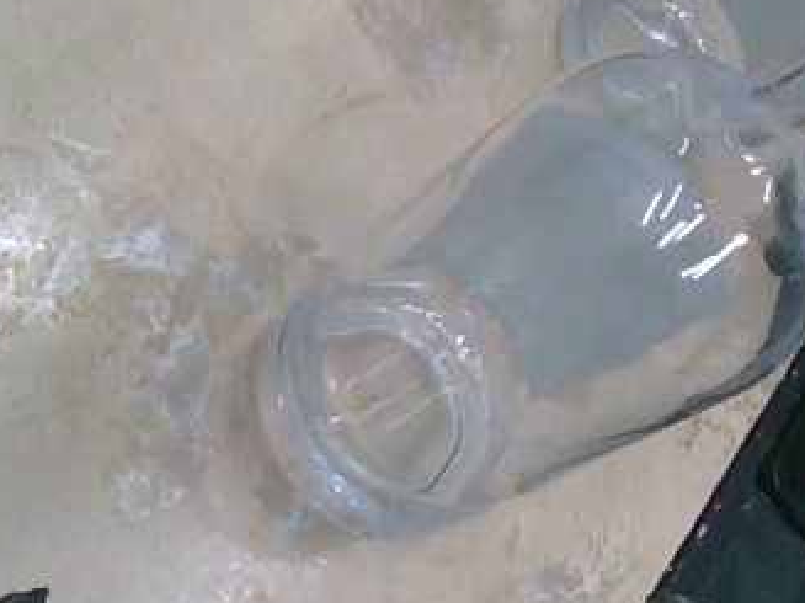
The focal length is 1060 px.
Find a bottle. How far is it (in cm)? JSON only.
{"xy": [592, 284], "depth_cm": 24.8}
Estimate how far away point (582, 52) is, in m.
0.47
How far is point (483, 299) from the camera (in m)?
0.26
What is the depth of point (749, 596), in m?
0.48
